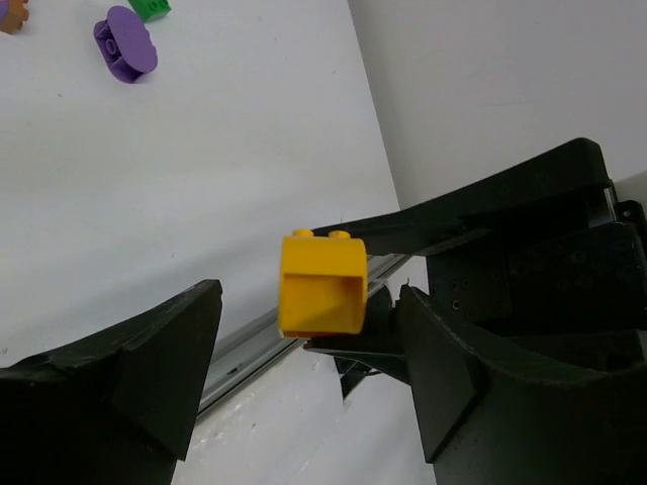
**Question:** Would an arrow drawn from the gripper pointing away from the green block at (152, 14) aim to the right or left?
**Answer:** Right.

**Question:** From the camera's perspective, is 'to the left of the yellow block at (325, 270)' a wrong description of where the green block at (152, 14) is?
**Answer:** No.

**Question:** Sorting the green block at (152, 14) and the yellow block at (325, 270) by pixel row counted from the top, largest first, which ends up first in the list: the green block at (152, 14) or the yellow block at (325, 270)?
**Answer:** The yellow block.

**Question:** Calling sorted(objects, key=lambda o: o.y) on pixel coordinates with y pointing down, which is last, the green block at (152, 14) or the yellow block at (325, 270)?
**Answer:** The yellow block.

